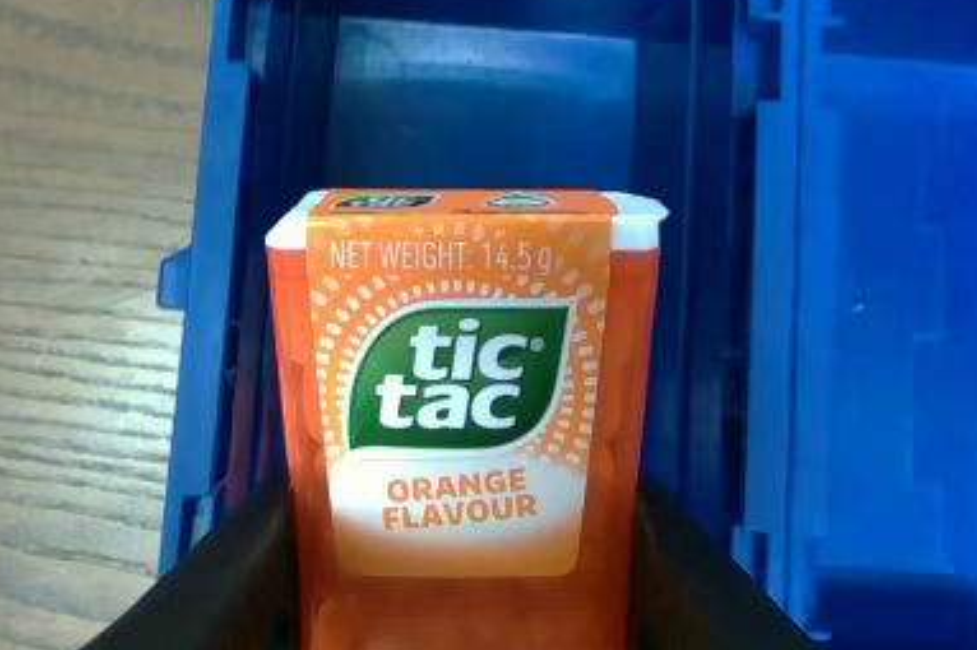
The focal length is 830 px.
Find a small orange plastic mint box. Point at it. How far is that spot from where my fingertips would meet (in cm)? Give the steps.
Where the fingertips would meet: pixel (448, 524), depth ≈ 9.6 cm
Small orange plastic mint box: pixel (460, 296), depth ≈ 8.2 cm
Forward = object depth − fingertip depth = 8.2 − 9.6 = -1.4 cm
Right of the fingertips ≈ 0.1 cm
Down from the fingertips ≈ -2.8 cm
Total distance = √(forward² + right² + down²) = √((-1.4)² + 0.1² + (-2.8)²) = 3.1 cm
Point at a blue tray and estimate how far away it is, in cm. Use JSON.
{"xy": [919, 67], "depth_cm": 22.0}
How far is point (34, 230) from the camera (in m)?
0.216
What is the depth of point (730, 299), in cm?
14.1
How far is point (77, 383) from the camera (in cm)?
21.2
